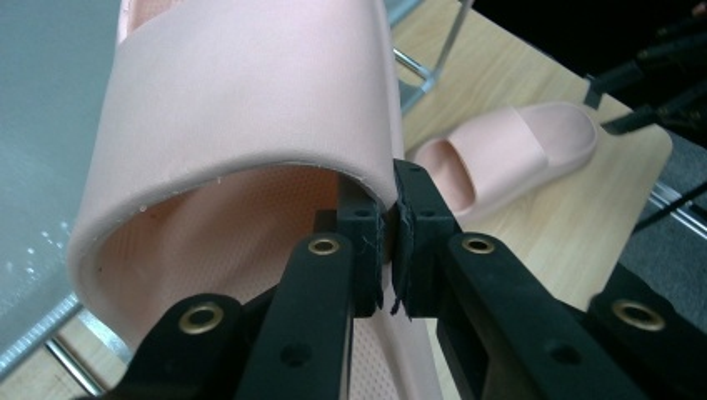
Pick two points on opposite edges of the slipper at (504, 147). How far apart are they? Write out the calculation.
Real size ~ 9.2 cm
Edge pixels: (487, 113), (526, 191)
Size in pixels = sqrt((526 - 487)**2 + (191 - 113)**2) = 87 px
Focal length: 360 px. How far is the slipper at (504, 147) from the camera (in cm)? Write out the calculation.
Distance from the camera = focal length * real size / size in pixels = 360 * 9.2 / 87 = 38.1 cm
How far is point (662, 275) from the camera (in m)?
1.14
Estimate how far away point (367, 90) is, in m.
0.11
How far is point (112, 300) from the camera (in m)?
0.12
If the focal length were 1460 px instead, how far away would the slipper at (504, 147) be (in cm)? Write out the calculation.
Distance from the camera = focal length * real size / size in pixels = 1460 * 9.2 / 87 = 154.4 cm
